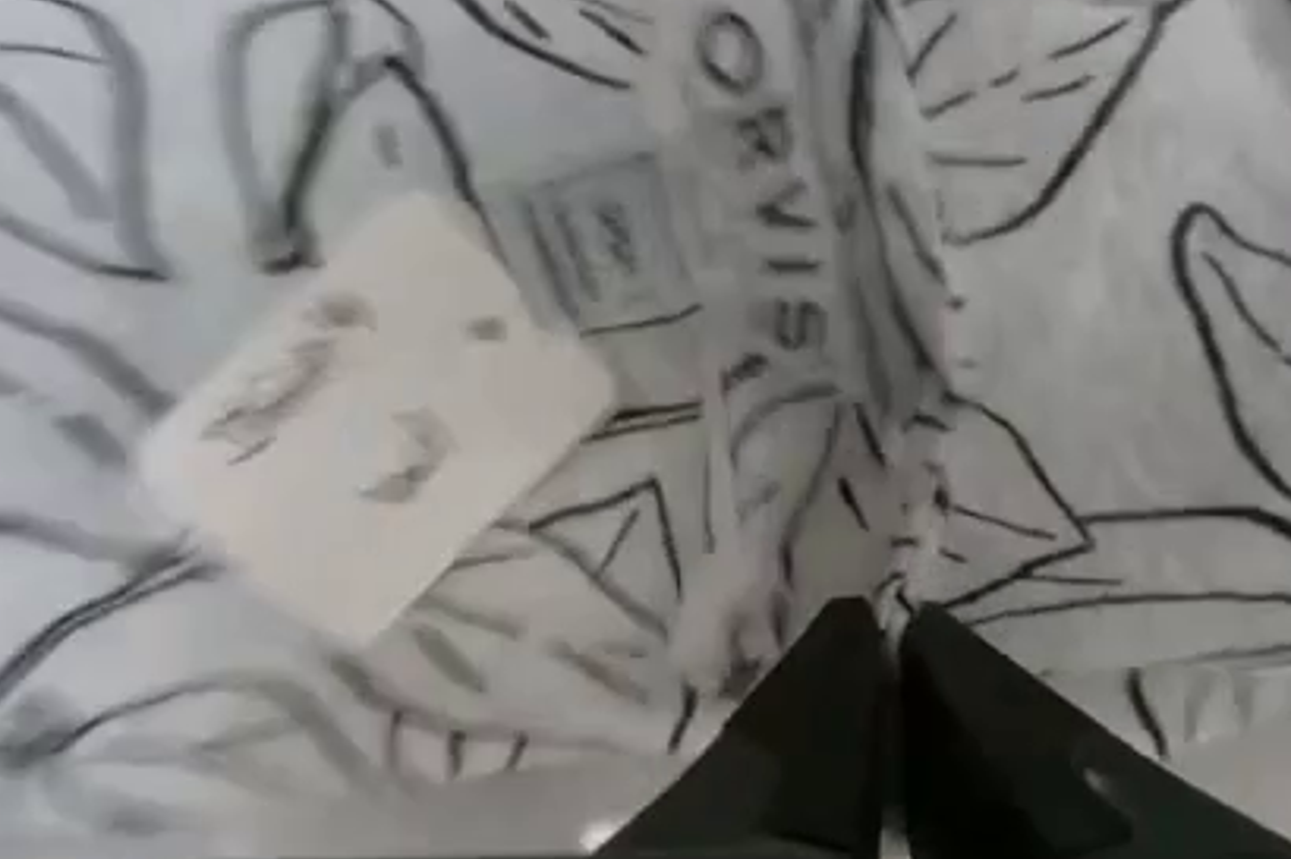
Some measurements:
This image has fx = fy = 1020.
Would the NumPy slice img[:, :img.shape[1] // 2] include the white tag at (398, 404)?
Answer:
yes
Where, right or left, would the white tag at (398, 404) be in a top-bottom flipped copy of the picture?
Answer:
left
